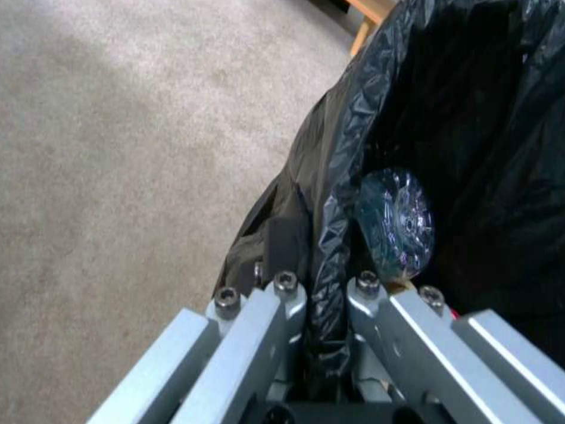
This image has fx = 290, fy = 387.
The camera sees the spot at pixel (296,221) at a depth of 0.117 meters.
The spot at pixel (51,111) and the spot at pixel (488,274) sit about 0.777 meters from each other.
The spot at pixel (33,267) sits 0.459 meters from the camera.
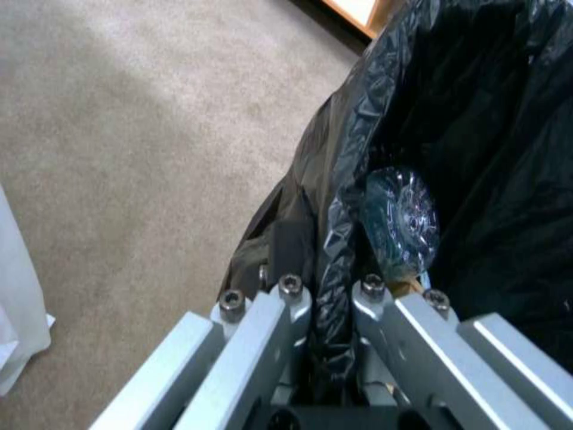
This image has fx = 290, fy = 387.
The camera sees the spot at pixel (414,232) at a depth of 0.175 meters.
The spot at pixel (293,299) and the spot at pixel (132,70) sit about 0.913 meters from each other.
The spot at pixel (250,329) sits 0.079 meters from the camera.
